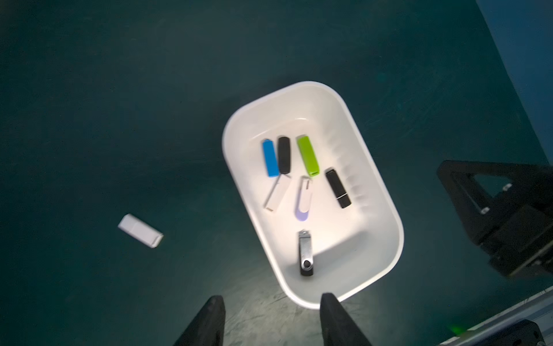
Can you tell how far the blue drive at x=271, y=163 is from the camera?
(a) 119.5 cm (b) 28.3 cm (c) 58.1 cm
b
What is the Euclidean distance from the gripper fingertips to the white flash drive at x=283, y=182?
(a) 11.5 cm (b) 19.8 cm
b
am I lined up on the blue drive at x=271, y=163 to within 0.9 cm
(a) No (b) Yes
a
